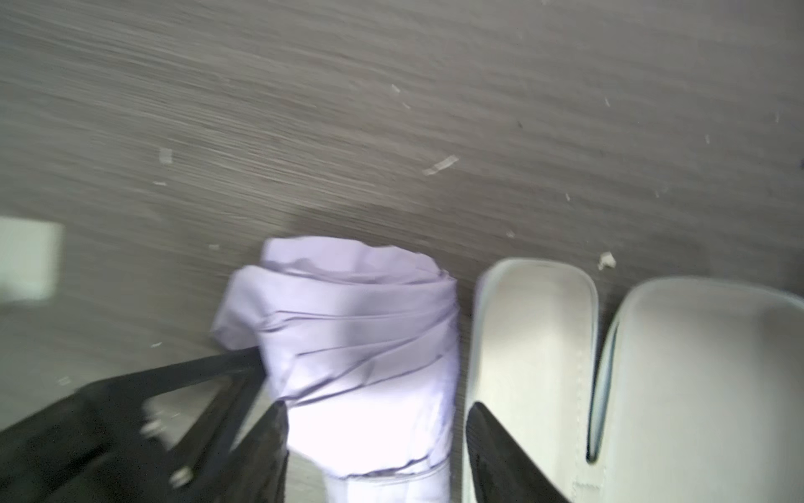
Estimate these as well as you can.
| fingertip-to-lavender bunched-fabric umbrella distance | 2.2 in |
